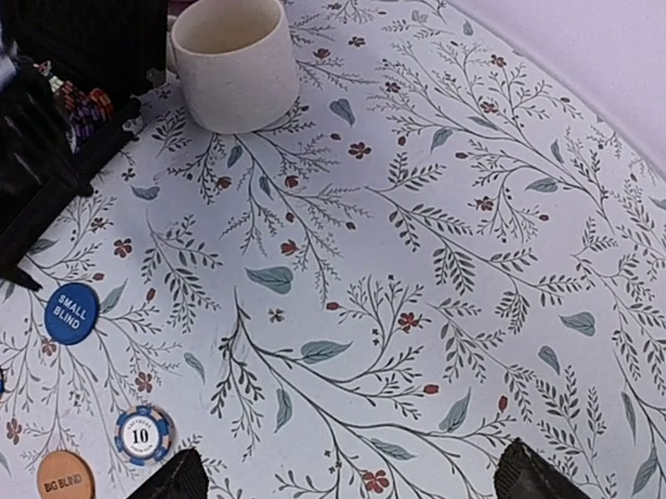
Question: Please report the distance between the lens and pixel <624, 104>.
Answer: Pixel <624, 104> sits about 34.9 cm away.

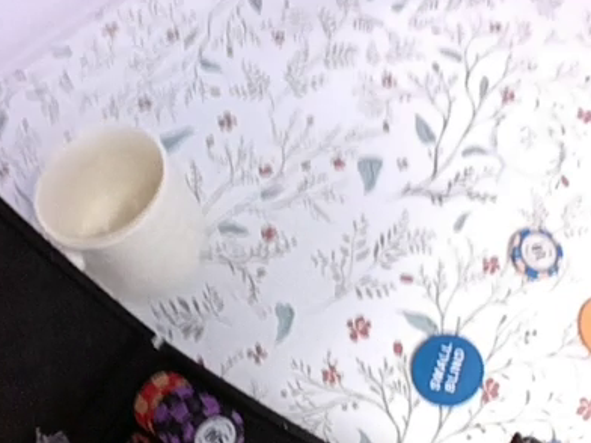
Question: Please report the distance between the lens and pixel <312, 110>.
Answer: Pixel <312, 110> sits about 41.9 cm away.

